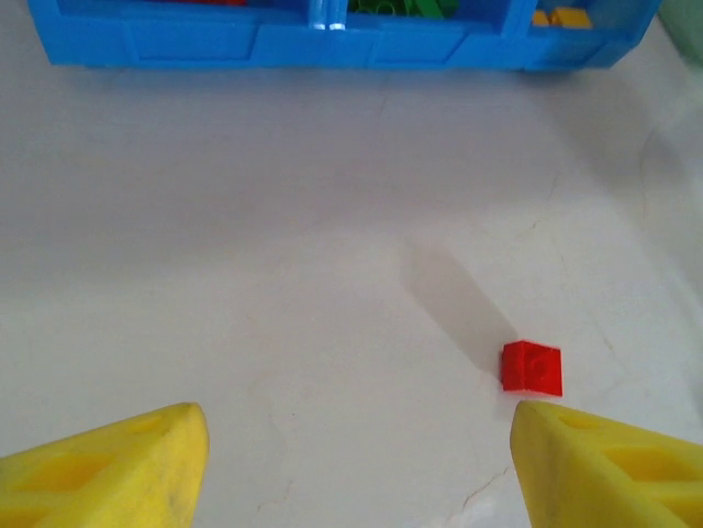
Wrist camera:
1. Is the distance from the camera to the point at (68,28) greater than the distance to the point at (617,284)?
no
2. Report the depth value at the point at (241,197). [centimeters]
26.8
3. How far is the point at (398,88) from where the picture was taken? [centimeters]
34.1
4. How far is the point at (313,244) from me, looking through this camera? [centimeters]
27.4
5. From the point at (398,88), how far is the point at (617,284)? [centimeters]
24.1
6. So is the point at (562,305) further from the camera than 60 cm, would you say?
no
